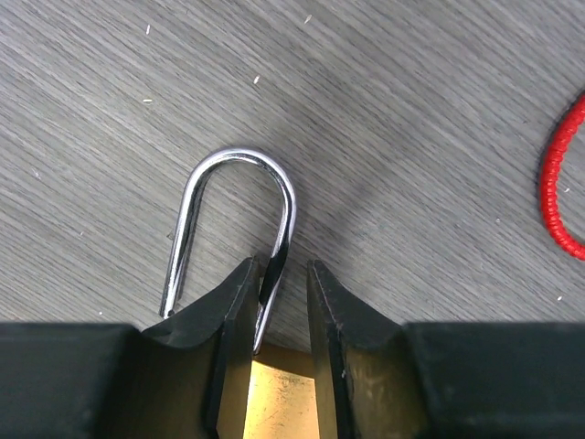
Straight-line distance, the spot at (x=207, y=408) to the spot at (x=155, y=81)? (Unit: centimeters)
about 11.6 centimeters
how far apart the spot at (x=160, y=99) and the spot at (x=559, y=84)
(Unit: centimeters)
about 14.6 centimeters
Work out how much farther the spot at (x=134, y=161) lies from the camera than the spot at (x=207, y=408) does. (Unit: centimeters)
about 7.6 centimeters
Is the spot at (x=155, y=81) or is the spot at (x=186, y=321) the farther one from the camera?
the spot at (x=155, y=81)
